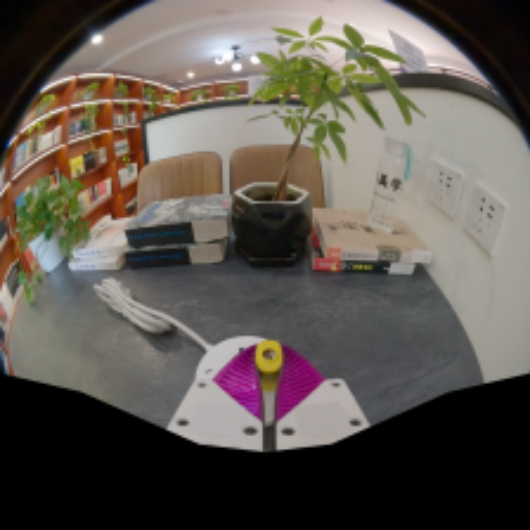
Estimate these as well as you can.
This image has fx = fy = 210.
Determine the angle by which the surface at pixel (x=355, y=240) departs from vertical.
~90 degrees
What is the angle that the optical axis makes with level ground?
~37 degrees
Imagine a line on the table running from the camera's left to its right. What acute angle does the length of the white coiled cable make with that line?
~22 degrees
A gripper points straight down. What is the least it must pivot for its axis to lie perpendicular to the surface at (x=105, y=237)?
~1 degree
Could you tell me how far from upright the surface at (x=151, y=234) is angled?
~5 degrees
